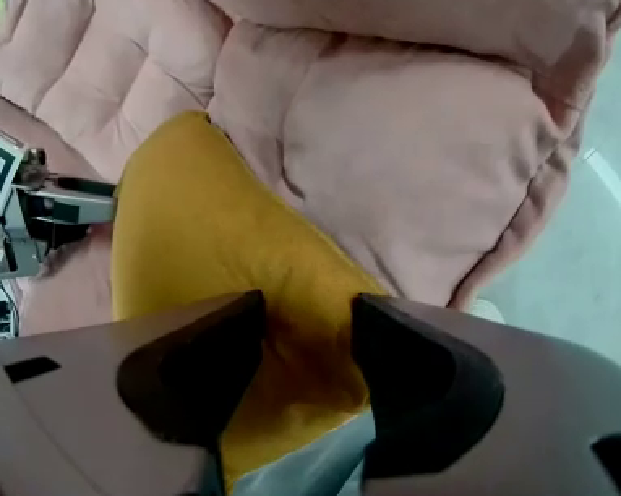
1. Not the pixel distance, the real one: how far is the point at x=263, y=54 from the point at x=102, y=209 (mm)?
231
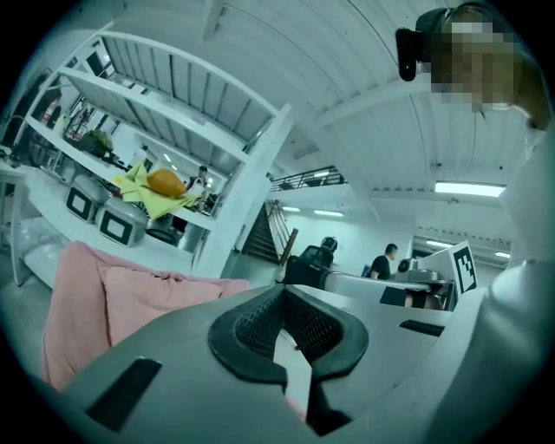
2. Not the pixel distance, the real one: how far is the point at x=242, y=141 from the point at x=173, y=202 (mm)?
1013
